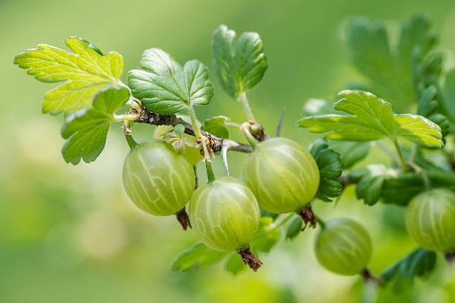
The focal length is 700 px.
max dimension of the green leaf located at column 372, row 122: 32 millimetres
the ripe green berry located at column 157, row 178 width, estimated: 17 millimetres
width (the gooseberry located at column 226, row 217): 15 millimetres
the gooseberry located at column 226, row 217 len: 22 millimetres
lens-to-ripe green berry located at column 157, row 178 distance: 154 millimetres
